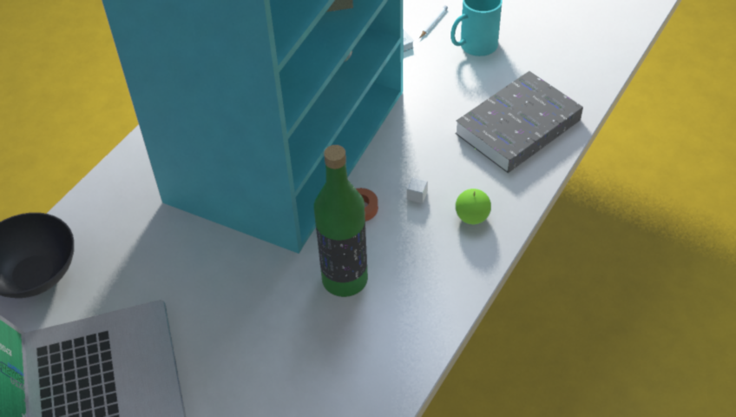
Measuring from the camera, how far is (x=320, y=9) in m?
1.40

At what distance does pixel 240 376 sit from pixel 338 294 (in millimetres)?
206

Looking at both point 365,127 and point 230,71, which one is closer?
point 230,71

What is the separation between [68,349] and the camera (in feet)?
4.95

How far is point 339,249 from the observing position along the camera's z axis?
1474 millimetres

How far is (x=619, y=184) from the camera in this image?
2621 millimetres

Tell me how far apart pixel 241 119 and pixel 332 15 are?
0.28 m

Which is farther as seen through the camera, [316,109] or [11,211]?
[11,211]

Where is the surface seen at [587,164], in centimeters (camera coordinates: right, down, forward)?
(60.2, -12.0, 267.0)

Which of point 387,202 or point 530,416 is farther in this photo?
point 530,416

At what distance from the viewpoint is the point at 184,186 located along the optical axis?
64.41 inches

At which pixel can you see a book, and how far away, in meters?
[518, 121], 1.765 meters

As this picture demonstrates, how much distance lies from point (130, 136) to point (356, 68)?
17.77 inches

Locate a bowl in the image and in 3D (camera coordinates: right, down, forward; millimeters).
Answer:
(33, 254), at (-565, 77, 1640)

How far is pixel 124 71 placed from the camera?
1471mm

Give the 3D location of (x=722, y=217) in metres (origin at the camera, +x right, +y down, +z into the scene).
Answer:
(0.926, 0.024, 2.539)

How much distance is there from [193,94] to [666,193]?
1575mm

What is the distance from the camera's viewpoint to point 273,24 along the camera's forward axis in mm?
1378

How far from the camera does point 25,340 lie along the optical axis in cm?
152.2
